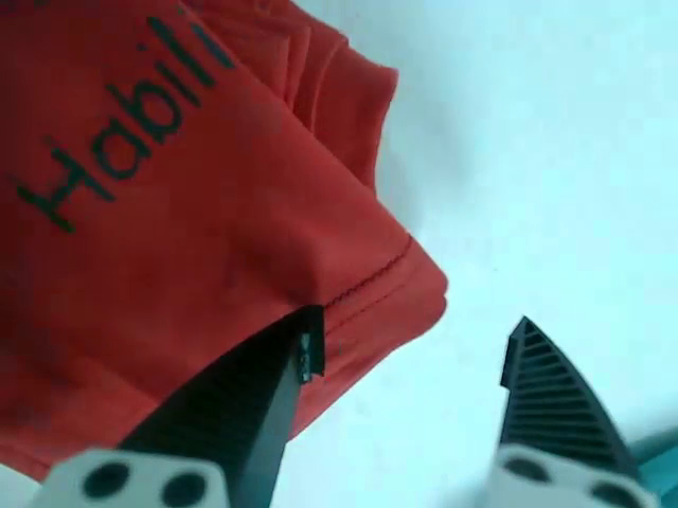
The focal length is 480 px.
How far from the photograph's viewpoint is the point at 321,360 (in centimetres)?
12.5

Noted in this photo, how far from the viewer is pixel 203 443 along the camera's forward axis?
8.3cm

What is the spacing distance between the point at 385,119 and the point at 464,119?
0.081 feet

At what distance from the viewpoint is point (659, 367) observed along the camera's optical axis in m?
0.17

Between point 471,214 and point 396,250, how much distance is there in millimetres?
29

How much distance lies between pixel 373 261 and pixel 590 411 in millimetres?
69

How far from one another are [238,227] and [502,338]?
0.10m

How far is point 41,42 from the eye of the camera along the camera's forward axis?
11.4 centimetres

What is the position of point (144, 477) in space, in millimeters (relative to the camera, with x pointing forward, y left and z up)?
(71, 30, -33)

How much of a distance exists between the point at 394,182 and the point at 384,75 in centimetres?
3.2

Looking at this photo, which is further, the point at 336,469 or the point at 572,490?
the point at 336,469

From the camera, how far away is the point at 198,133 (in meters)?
0.12

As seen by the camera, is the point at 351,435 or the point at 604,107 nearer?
the point at 604,107

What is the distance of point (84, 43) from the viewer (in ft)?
0.38

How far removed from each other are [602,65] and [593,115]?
0.01 m

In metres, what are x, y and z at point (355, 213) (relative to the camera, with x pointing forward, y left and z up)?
(0.133, -0.002, 0.011)

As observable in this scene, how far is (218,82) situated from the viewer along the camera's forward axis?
4.69 inches

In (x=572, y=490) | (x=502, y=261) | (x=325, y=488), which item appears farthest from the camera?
(x=325, y=488)

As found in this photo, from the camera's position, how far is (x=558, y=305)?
16.2 centimetres

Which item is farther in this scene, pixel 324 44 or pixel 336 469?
pixel 336 469

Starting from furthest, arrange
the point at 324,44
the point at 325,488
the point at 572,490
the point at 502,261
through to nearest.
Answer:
1. the point at 325,488
2. the point at 502,261
3. the point at 324,44
4. the point at 572,490

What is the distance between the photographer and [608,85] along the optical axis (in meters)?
0.14

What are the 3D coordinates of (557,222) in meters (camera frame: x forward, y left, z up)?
(0.152, -0.066, 0.010)
